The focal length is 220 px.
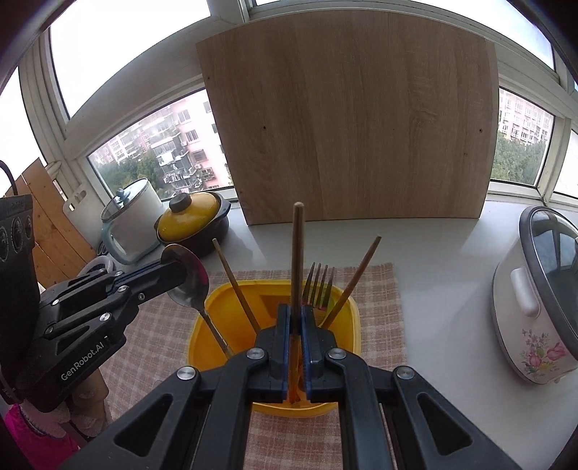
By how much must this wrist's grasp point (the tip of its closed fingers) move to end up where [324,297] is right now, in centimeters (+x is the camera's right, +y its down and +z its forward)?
(2.8, 0.3, 5.9)

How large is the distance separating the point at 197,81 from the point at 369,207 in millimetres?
440

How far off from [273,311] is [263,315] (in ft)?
0.06

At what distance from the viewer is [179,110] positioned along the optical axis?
417mm

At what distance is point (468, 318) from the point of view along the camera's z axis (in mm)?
257

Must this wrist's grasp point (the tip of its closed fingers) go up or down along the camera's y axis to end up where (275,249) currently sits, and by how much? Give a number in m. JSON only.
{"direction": "up", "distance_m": 0.040}

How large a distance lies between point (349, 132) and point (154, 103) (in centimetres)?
43.7

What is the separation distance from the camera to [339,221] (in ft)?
1.49

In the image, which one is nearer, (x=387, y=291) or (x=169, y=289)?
(x=169, y=289)

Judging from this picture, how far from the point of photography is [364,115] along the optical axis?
0.994 ft

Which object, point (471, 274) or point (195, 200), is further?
point (195, 200)

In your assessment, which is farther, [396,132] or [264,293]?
[396,132]

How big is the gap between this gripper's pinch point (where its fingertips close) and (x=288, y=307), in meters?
0.01

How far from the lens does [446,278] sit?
0.31 metres

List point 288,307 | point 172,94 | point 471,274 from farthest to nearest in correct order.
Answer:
point 172,94
point 471,274
point 288,307

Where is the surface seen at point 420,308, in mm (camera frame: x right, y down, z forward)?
(200, 88, 293)

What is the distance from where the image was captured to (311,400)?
6.6 centimetres

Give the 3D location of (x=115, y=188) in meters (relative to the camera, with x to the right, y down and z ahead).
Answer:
(-0.655, -0.235, 0.611)

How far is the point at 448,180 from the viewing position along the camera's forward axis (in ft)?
1.13

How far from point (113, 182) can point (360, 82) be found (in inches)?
32.47

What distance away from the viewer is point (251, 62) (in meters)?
0.26

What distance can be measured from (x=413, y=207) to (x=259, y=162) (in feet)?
1.06

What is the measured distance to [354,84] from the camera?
27.0cm

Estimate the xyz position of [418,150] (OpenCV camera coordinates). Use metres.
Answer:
(0.232, -0.183, 0.323)

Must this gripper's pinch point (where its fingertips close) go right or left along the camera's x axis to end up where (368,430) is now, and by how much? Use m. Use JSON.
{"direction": "right", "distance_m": 0.020}

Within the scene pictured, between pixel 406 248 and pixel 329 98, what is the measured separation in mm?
298

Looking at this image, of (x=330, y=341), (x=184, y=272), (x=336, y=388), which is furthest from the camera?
(x=184, y=272)
